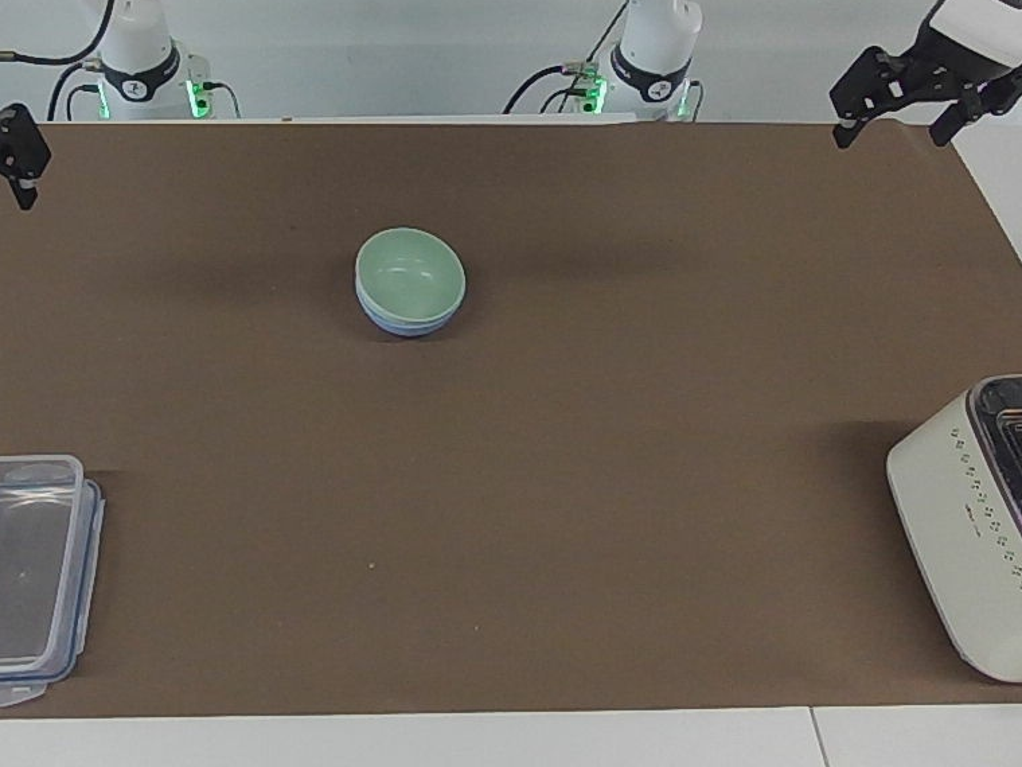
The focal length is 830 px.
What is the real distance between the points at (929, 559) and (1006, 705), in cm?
14.3
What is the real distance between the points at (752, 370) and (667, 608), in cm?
32.0
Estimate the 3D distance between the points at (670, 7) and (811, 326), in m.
0.494
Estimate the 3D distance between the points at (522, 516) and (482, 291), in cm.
29.8
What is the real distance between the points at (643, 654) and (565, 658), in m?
0.078
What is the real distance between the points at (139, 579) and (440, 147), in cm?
70.9
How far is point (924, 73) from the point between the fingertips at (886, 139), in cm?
9.8
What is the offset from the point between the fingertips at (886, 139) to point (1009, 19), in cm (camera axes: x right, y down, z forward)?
-3.6, -4.5, -19.9
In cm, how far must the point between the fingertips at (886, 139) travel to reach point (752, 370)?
35.4
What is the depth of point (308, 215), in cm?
114.1
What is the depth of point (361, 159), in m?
1.206
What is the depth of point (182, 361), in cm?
100.2
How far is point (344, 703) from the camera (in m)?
0.788
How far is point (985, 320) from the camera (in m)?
1.064
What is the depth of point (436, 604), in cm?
84.6
